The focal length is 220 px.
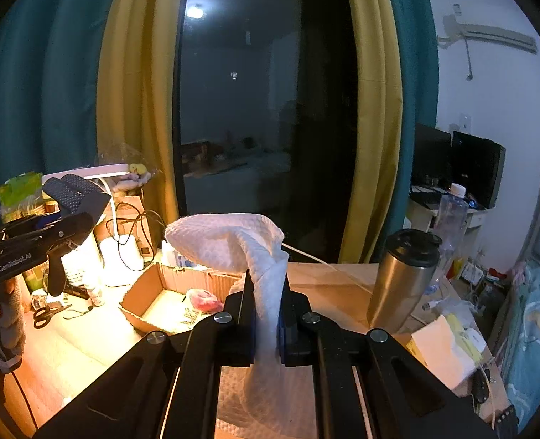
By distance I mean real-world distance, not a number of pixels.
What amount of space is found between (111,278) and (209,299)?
0.904ft

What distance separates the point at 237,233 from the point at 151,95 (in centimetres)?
52.1

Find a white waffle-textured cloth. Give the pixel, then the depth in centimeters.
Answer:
(239, 241), 12.8 centimeters

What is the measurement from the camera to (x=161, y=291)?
1.252 ft

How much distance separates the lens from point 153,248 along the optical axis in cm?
49.4

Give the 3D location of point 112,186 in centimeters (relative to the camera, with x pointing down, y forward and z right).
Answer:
(-7.9, 42.3, -37.8)

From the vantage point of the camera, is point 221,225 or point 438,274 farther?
point 438,274

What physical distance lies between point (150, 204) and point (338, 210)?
79.0cm

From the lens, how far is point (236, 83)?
2.356ft

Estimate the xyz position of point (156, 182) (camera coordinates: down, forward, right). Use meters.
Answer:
(-0.097, 0.518, -0.298)

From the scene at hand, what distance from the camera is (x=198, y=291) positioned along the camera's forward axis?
12.23 inches

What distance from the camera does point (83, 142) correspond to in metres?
0.463

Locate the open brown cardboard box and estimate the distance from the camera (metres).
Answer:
[161, 301], 0.359 metres

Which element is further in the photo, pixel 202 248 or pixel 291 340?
pixel 202 248

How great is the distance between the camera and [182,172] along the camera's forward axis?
0.760m

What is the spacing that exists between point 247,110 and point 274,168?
26.5 centimetres

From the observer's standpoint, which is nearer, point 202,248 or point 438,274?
point 202,248

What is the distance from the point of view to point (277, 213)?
3.192ft

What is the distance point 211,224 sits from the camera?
14.1 cm
